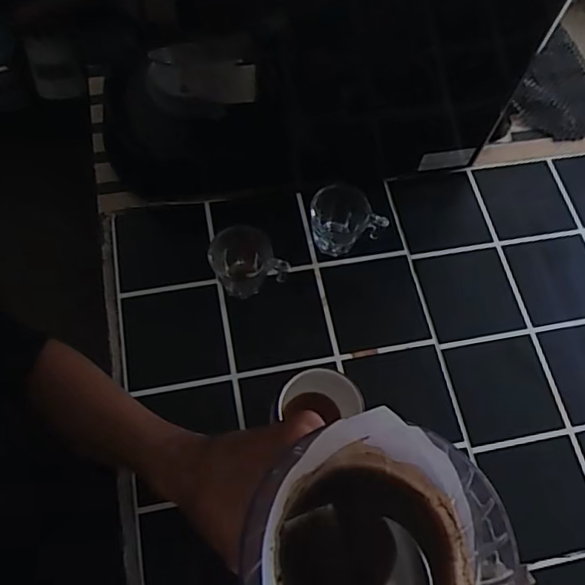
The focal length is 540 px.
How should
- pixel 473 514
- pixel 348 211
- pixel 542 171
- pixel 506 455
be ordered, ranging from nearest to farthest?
1. pixel 473 514
2. pixel 506 455
3. pixel 348 211
4. pixel 542 171

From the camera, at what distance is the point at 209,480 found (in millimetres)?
311

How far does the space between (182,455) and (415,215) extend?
14.53 inches

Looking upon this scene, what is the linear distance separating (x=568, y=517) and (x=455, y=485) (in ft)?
0.99

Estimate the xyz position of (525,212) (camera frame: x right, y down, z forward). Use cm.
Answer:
(25.5, -8.8, 59.4)

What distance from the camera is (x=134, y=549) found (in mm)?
448

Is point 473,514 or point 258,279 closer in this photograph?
point 473,514

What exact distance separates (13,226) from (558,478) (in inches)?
54.60

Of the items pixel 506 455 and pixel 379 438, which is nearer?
pixel 379 438

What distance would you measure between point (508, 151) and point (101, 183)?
45.9 centimetres

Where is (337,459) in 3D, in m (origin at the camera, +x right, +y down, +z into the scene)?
(0.022, 0.081, 0.263)

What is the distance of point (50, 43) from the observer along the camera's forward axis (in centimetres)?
125.0

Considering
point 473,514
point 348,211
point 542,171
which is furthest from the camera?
point 542,171

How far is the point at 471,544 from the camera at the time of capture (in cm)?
24.9

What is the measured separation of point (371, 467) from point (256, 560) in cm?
7.2

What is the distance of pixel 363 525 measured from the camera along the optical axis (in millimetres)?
267

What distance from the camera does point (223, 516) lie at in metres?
0.30

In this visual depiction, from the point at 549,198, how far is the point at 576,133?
11.0cm

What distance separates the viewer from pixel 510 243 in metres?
0.58

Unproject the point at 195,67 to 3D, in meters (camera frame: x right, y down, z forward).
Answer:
(-0.087, -0.203, 0.489)

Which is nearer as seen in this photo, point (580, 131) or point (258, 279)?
point (258, 279)

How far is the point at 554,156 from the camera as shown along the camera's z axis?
0.63 meters

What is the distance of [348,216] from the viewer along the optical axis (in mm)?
566
